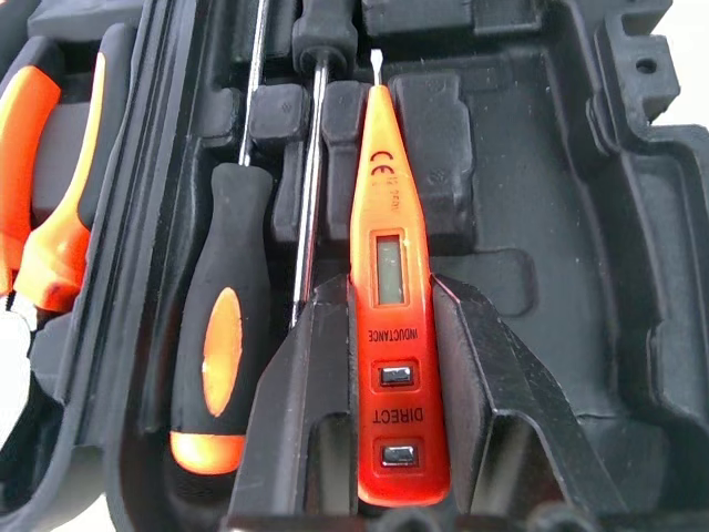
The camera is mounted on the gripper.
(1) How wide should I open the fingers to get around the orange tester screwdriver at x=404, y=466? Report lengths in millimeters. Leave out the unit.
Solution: 16
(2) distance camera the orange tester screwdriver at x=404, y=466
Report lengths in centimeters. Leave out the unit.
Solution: 7.9
